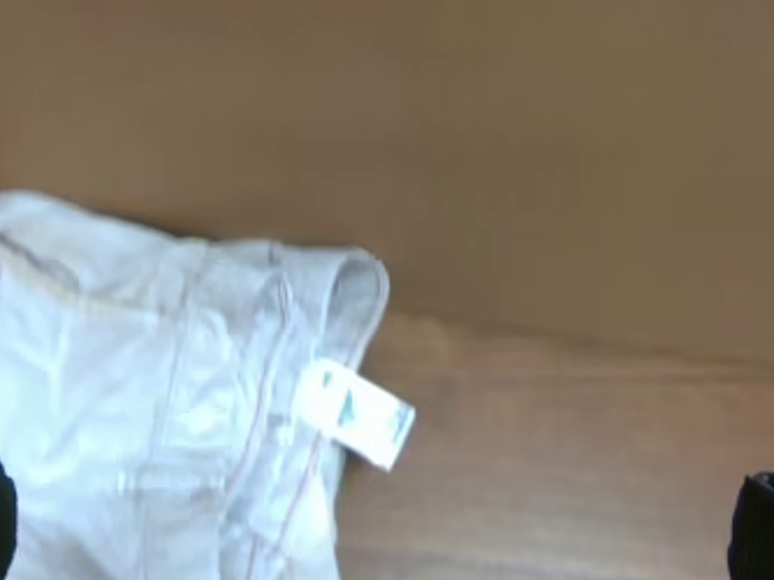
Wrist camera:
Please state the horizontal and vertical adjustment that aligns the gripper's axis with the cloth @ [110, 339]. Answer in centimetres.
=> left: 15.7cm, down: 17.6cm
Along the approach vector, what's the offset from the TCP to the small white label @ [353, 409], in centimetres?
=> 28.2cm
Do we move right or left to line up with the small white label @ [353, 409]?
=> left
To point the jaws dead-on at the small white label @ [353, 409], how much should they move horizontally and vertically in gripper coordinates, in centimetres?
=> left: 1.5cm, down: 21.5cm
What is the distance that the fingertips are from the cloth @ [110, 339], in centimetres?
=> 37.8cm
